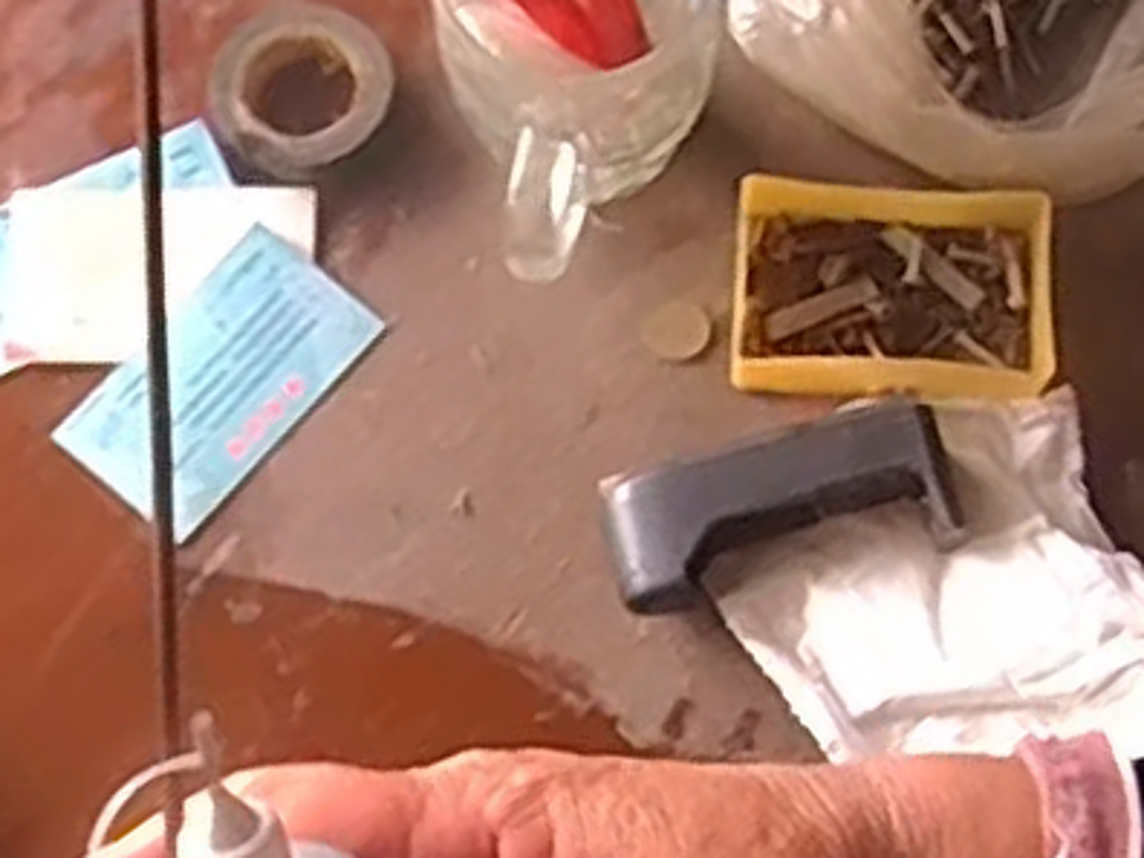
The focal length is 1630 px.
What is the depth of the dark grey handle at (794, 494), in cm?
46.0
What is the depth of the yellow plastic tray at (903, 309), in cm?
49.2
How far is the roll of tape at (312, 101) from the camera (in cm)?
51.4
